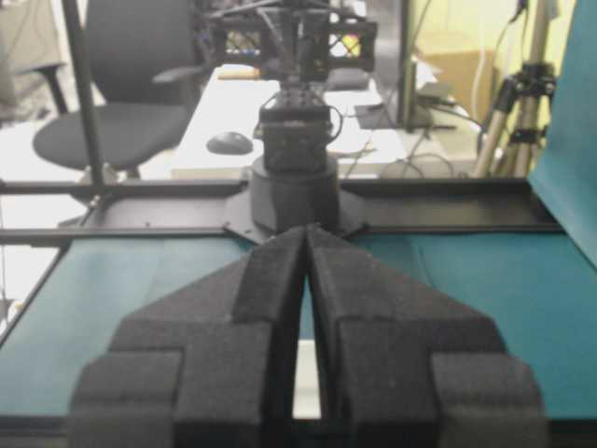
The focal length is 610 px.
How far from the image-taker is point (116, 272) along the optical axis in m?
0.740

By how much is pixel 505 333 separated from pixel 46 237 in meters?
0.586

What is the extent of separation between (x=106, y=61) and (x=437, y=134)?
1.413 metres

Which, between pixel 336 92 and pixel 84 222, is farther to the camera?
pixel 336 92

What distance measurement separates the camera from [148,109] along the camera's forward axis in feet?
7.280

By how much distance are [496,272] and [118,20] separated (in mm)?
1845

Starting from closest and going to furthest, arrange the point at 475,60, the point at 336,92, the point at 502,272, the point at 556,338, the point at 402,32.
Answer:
the point at 556,338
the point at 502,272
the point at 402,32
the point at 336,92
the point at 475,60

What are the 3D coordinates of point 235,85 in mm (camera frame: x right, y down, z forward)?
(-164, -408, 1679)

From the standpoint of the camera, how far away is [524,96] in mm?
1045

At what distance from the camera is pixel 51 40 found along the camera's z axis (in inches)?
150.97

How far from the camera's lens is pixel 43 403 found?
1.789 ft

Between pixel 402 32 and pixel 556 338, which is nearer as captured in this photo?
pixel 556 338

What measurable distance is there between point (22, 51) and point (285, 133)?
136.82 inches

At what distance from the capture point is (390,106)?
125.4 cm

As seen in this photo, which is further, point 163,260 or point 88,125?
point 88,125

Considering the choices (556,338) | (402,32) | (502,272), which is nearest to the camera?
(556,338)

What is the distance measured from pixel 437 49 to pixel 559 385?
7.595ft

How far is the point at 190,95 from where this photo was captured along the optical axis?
1.962 meters

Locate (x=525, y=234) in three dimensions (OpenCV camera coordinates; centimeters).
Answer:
(31.7, 0.3, 83.1)

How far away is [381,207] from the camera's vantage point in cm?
90.4

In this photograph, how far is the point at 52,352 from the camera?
609 mm

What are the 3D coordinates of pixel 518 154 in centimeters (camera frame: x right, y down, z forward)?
(40.7, -14.3, 110.5)

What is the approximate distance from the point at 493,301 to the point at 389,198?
0.937ft
